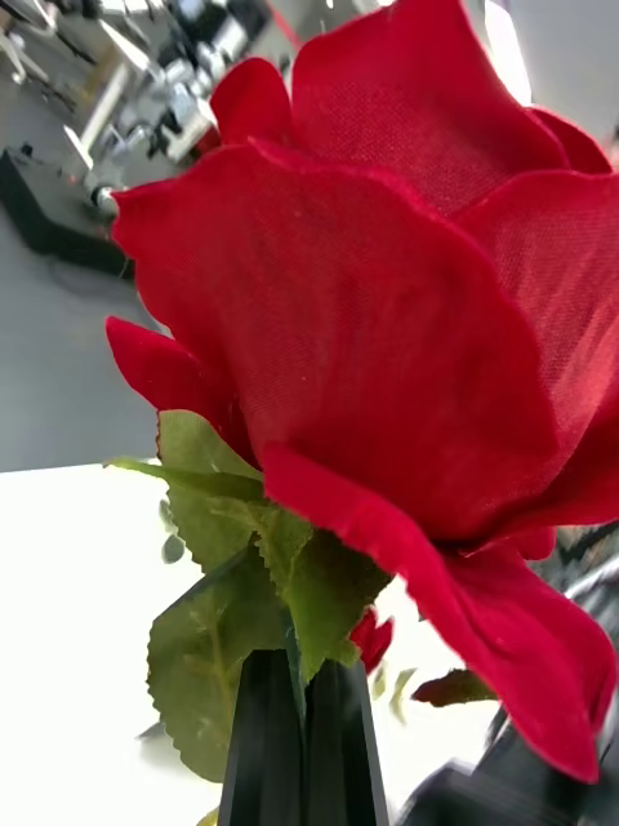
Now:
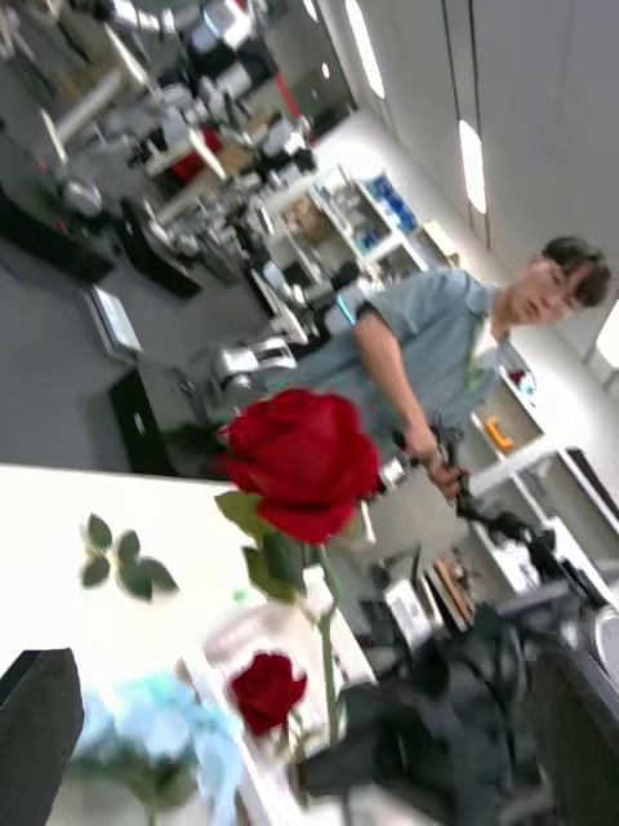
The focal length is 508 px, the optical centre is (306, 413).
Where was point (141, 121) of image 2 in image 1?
[152, 109]
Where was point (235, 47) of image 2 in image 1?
[223, 3]
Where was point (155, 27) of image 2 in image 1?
[143, 8]
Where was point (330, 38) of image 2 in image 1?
out of view
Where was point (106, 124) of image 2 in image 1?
[119, 121]
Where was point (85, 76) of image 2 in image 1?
[96, 79]
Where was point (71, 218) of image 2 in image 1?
[108, 222]
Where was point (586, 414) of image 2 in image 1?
out of view
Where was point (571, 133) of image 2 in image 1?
out of view
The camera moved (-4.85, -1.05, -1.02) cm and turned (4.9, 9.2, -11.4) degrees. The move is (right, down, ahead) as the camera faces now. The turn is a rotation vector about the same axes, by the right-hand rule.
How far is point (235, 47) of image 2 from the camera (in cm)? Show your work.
In image 1: (223, 3)
Lens distortion: too large to triangulate
Depth: about 224.4 cm
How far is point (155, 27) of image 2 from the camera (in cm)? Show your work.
In image 1: (143, 8)
Lens distortion: too large to triangulate
Depth: about 246.4 cm
